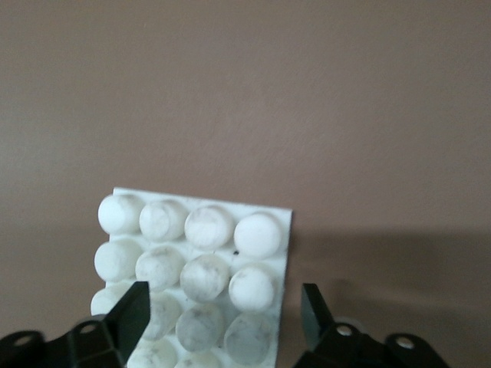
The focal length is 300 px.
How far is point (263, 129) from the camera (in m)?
0.189
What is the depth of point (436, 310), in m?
0.161
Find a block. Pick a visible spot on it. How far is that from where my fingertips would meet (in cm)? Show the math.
Where the fingertips would meet: pixel (227, 293), depth ≈ 16.4 cm
Block: pixel (210, 257), depth ≈ 18.6 cm
Ahead = object depth − fingertip depth = 18.6 − 16.4 = 2.2 cm
Right of the fingertips ≈ -1.2 cm
Down from the fingertips ≈ -1.4 cm
Total distance = √(ahead² + right² + down²) = √(2.2² + (-1.2)² + (-1.4)²) = 2.9 cm
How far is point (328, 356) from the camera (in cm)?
9.0
